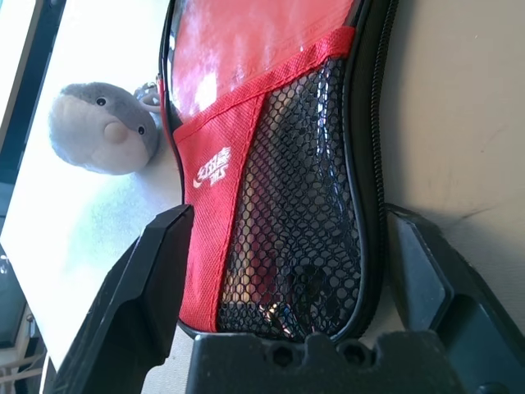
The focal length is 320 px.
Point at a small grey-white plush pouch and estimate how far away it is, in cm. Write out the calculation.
Position in the image: (102, 126)
Edges: (90, 170), (117, 86)
Size in pixels = √((117 − 90)² + (170 − 86)²) = 88 px
Physical size ≈ 6.5 cm
Distance from the camera = focal length × physical size / size in pixels = 320 × 6.5 / 88 = 23.6 cm
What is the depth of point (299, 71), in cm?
14.6
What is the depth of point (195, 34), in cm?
21.6
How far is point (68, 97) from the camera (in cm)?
21.8
